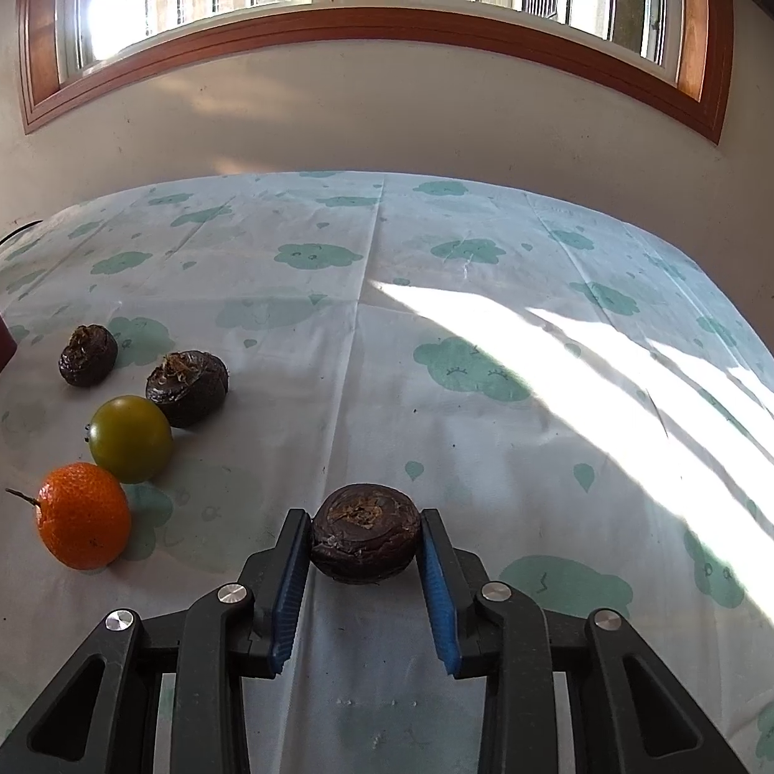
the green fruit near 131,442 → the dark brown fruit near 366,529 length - 91 mm
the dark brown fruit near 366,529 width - 31 mm
